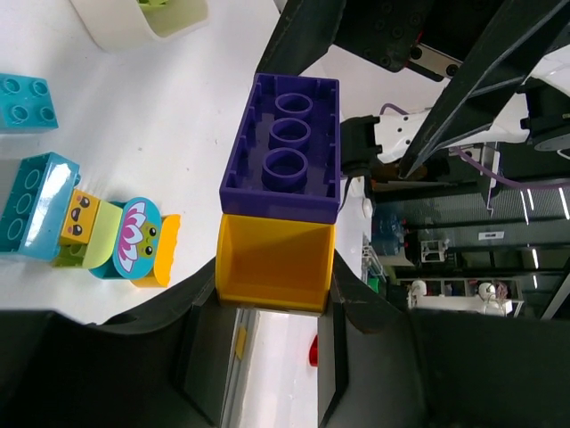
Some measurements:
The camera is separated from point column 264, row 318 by 468 mm.
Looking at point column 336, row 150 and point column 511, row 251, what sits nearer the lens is point column 336, row 150.
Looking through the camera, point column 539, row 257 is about 4417 mm away.
